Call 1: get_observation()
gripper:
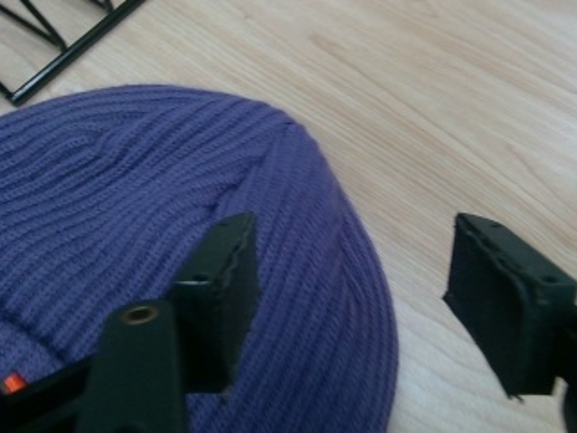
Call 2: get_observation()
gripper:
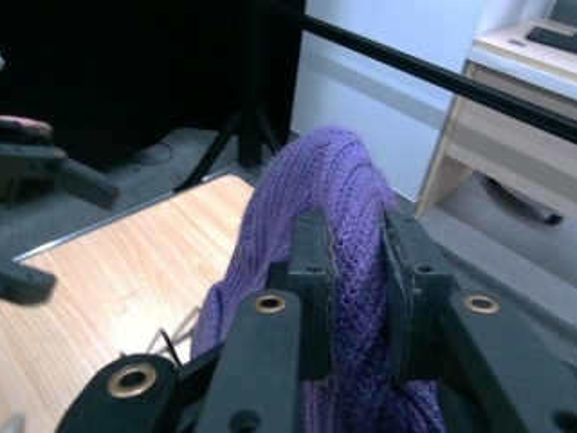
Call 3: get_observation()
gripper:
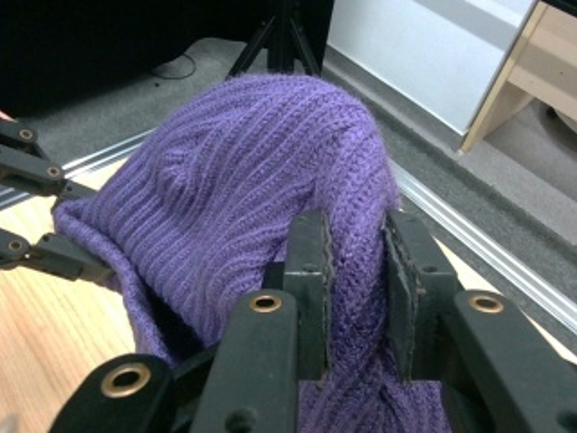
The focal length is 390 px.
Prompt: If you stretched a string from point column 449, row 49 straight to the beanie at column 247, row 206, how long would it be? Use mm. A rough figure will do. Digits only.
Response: 1384

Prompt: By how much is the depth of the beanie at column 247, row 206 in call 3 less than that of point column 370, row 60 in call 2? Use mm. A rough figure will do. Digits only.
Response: 1312

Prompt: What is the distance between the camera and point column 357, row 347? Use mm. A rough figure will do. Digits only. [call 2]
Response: 90

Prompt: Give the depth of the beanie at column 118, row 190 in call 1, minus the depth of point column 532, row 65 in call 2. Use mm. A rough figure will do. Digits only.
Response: -901

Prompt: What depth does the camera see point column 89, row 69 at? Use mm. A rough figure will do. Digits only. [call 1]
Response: 193

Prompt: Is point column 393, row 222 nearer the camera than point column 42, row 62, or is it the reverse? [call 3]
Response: point column 393, row 222

